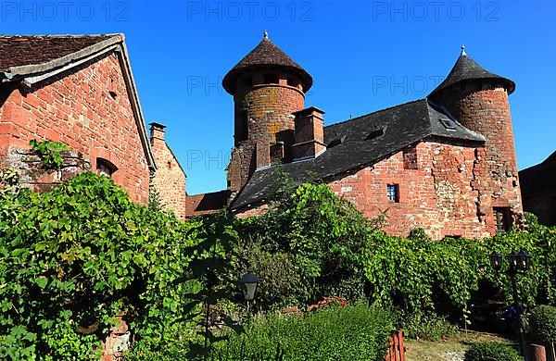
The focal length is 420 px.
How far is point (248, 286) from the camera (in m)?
4.441
